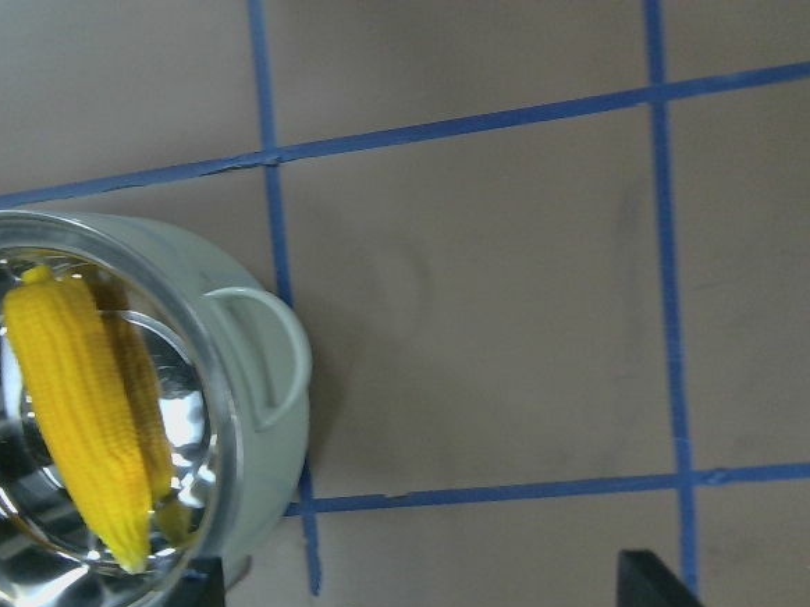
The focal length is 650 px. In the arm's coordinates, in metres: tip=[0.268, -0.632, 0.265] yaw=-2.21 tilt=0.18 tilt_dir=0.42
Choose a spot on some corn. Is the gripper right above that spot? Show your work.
Corn: pixel (57, 334)
Where the gripper would land: (454, 416)
Gap right in the picture: about -0.213 m
Gap up in the picture: about 0.061 m
Picture right, in the arm's axes = (cos(yaw), sin(yaw)) = (cos(-2.21), sin(-2.21)) = (-0.597, -0.803)
Picture up, in the arm's axes = (-sin(yaw), cos(yaw)) = (0.803, -0.597)
Move = gap right * picture right + gap up * picture up = -0.213 * (-0.597, -0.803) + 0.061 * (0.803, -0.597) = (0.176, 0.135) m
Target = tip + move = (0.268, -0.632) + (0.176, 0.135) = (0.444, -0.497) m
Length of the move = sqrt(0.176^2 + 0.135^2) = 0.222 m
Lined up (within 0.02 m)? 0.222 >= 0.02, so no
